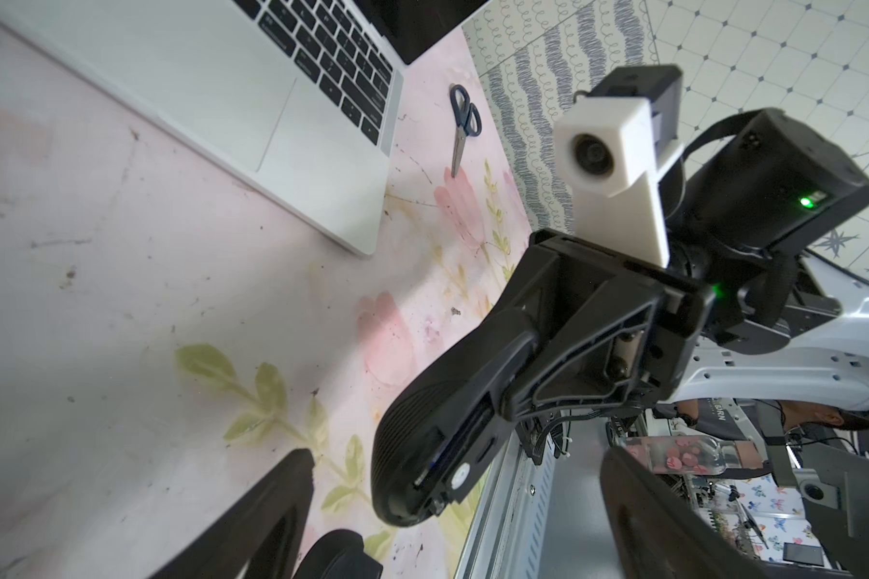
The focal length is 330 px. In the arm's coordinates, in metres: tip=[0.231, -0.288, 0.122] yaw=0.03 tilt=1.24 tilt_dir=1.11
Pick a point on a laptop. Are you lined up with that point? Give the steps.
Laptop: pixel (268, 81)
Where the gripper would land if lowered straight down: (382, 468)
Gap right in the image: about -0.060 m
Gap up in the image: about 0.192 m
Image right, in the arm's axes = (cos(yaw), sin(yaw)) = (cos(0.03), sin(0.03)) = (1.000, 0.030)
Image up, in the arm's axes = (-sin(yaw), cos(yaw)) = (-0.030, 1.000)
Move = gap right * image right + gap up * image up = -0.060 * (1.000, 0.030) + 0.192 * (-0.030, 1.000) = (-0.066, 0.190) m
Goal = tip + move = (0.231, -0.288) + (-0.066, 0.190) = (0.165, -0.098) m
Length of the move = sqrt((-0.066)^2 + 0.190^2) = 0.201 m
Lined up (within 0.02 m)? 0.201 >= 0.02, so no
